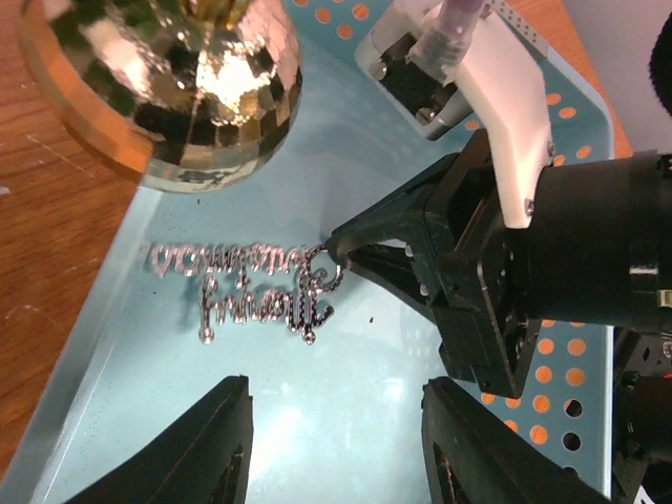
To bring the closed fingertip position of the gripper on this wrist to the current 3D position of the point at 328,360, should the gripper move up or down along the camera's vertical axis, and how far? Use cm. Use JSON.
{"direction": "down", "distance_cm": 2.0}

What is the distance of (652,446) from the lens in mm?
305

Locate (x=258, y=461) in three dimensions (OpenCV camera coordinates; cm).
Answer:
(-3.3, 9.4, 18.4)

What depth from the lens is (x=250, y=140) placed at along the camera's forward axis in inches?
2.43

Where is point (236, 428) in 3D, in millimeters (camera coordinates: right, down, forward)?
(-21, 38, 89)

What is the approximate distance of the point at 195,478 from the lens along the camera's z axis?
6.5cm

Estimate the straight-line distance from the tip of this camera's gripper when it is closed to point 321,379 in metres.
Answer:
0.117

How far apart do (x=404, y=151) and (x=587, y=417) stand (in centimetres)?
17.9

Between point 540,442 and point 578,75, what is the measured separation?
0.668 feet

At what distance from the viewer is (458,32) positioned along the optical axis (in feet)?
0.337

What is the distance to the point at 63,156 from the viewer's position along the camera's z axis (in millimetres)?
168

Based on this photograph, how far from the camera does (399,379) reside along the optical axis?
0.761 ft

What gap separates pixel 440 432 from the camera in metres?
0.085

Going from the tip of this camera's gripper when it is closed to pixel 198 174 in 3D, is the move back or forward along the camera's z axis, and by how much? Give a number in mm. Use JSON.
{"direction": "back", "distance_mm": 33}

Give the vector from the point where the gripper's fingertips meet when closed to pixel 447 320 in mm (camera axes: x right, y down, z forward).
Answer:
(36, -13, 40)

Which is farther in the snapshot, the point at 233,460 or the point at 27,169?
the point at 27,169

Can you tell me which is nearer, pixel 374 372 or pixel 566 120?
pixel 374 372

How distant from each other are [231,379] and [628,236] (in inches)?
4.52

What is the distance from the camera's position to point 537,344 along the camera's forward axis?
227 mm

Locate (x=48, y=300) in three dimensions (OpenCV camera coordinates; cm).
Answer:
(-10.9, 1.8, 15.6)

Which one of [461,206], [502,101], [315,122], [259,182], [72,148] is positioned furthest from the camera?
[315,122]

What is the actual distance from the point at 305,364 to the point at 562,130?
216mm

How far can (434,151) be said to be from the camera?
0.926 feet

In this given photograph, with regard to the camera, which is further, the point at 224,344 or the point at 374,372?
the point at 374,372

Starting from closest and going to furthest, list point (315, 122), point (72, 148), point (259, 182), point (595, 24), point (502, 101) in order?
point (502, 101), point (72, 148), point (259, 182), point (315, 122), point (595, 24)

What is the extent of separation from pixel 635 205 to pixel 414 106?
7.0cm
